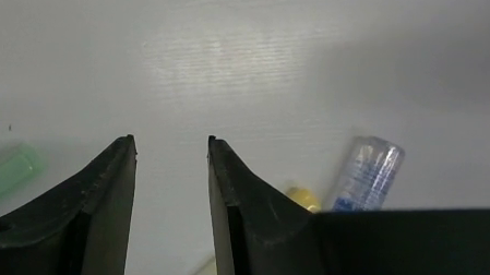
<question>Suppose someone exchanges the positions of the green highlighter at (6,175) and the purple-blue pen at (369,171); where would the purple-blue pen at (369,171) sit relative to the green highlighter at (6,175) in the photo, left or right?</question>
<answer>left</answer>
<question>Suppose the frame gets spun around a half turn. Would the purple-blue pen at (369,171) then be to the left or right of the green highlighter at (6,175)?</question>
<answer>left</answer>
